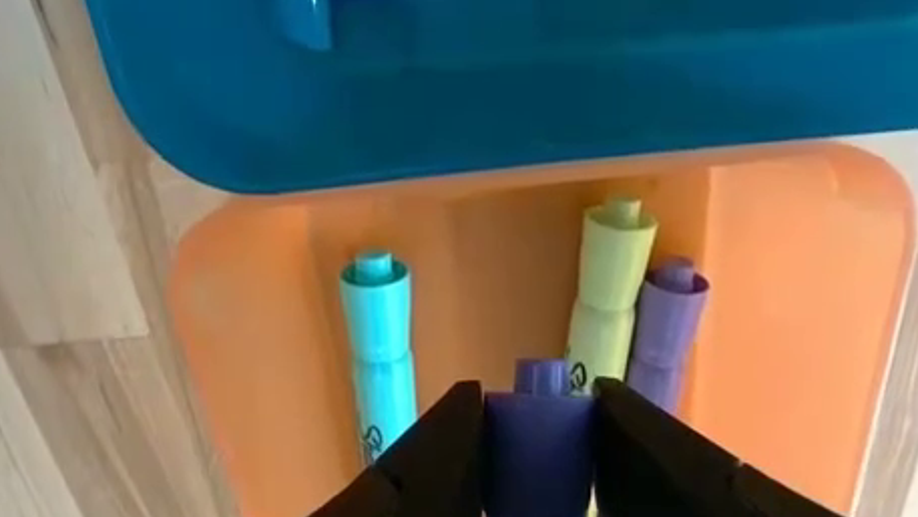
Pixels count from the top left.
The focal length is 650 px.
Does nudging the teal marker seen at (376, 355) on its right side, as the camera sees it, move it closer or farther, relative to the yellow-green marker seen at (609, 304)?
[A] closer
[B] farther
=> B
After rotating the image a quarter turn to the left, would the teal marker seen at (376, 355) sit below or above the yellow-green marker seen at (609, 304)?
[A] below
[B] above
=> A
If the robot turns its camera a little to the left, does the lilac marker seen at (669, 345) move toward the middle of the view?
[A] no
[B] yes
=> A
